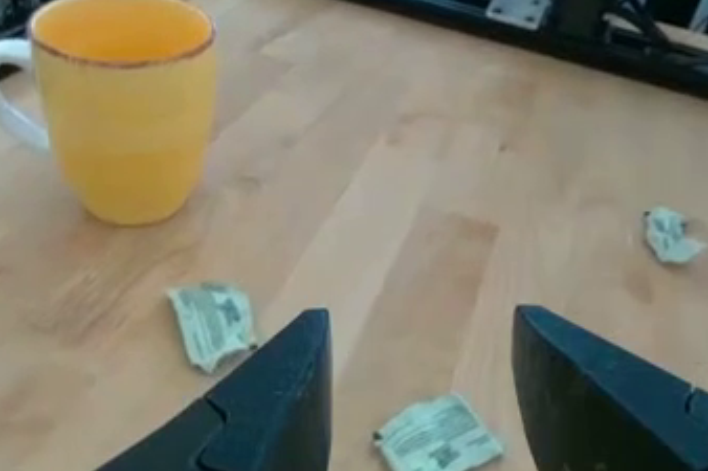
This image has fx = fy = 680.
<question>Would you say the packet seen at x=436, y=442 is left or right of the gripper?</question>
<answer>right</answer>
